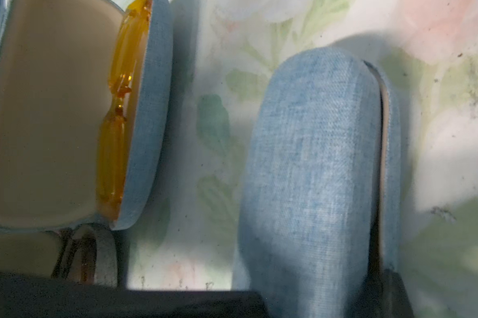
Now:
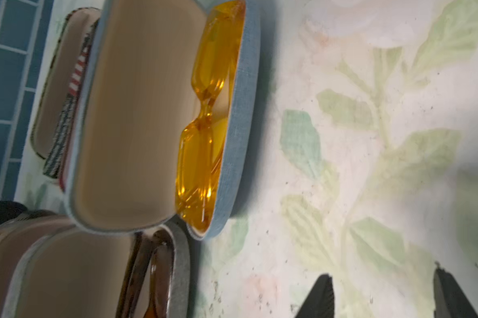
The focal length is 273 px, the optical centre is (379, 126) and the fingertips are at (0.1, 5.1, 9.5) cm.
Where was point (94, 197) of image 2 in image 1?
[3, 198]
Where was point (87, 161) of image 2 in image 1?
out of view
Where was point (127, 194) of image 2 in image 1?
[42, 193]
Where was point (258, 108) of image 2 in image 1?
[176, 98]
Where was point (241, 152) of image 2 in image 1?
[153, 139]
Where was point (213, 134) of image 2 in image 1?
[125, 125]
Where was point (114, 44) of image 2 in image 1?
[18, 43]
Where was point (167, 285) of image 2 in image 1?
[92, 282]
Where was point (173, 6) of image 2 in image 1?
[84, 7]
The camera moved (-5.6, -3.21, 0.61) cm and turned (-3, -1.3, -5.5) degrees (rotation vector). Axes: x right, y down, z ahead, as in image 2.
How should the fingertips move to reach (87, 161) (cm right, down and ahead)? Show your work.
Match in image 1: out of view, so can't triangulate
Depth ≈ 15.9 cm
Right of the camera ≈ -17.1 cm
Down from the camera ≈ 1.9 cm
Offset = (right, down, depth) - fingertips = (-17.1, 1.9, 15.9) - (0.1, 5.1, 9.5) = (-17.2, -3.2, 6.4) cm
Is that point where the fingertips would close? no
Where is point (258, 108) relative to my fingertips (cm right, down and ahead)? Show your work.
Match in image 1: (176, 98)
Lens distortion: small
Without the rotation = (176, 98) rotated by (3, 1.3, 5.5) degrees = (188, 65)
Shift in x = 188 - 258 = -70 px
Pixels from centre = 188 - 379 = -191 px
Depth = (focal length · move right - pixels from centre · move ahead) / shift = (273 · (-5.6) - (-191) · 0.61) / (-70) = (-1528.8 - (-116.51)) / (-70) = -1412.29 / (-70) = 20.2 cm
Right of the camera = (x - centre x) · depth / focal length = (258 - 379) · 20.2 / 273 = -9.0 cm
Down from the camera = (y - centre y) · depth / focal length = (108 - 126) · 20.2 / 273 = -1.3 cm
Offset = (right, down, depth) - fingertips = (-9.0, -1.3, 20.2) - (0.1, 5.1, 9.5) = (-9.1, -6.4, 10.7) cm
Is that point where the fingertips would close? no
